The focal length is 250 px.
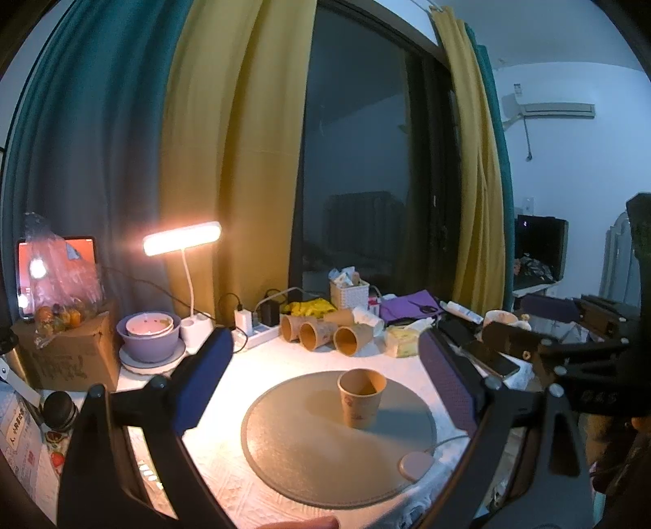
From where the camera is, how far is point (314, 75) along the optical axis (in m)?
0.855

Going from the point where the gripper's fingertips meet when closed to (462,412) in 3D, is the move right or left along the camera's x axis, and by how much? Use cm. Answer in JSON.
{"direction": "right", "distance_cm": 5.2}

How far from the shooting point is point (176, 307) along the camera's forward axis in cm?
59.0

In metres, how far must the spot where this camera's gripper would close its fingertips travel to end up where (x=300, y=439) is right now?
0.308

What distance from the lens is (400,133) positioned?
3.962ft

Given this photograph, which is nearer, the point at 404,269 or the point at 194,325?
the point at 194,325

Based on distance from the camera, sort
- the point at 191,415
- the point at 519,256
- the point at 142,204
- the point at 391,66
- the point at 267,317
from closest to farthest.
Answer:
the point at 191,415 < the point at 142,204 < the point at 267,317 < the point at 391,66 < the point at 519,256

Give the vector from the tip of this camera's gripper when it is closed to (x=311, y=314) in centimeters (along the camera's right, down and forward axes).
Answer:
(-3.9, 10.9, 61.5)

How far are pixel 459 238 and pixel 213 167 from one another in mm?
1203

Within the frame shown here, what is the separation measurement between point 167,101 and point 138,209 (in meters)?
0.275

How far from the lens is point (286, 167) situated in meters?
0.633

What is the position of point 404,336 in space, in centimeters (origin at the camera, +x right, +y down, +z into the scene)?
(20.0, 17.3, 58.4)

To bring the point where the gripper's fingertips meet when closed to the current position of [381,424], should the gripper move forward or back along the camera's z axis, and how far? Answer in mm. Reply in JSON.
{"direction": "forward", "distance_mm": 228}

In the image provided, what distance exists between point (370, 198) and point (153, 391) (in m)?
1.166

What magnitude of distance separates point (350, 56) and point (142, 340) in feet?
4.735

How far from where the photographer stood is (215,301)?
0.632 metres

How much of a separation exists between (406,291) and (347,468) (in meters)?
1.195

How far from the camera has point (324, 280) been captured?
97.4 cm

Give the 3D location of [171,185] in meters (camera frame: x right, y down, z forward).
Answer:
(-0.354, -0.189, 0.485)

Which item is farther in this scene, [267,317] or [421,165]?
[421,165]

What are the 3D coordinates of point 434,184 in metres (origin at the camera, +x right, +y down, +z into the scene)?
(0.597, -0.447, 1.208)

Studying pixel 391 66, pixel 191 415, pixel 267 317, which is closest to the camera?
pixel 191 415

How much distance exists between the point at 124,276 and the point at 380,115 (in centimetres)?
129.2

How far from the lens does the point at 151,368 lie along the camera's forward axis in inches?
16.60

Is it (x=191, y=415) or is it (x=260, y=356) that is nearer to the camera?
(x=191, y=415)

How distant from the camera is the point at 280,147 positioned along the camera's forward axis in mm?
605

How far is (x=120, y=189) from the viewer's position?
17.32 inches
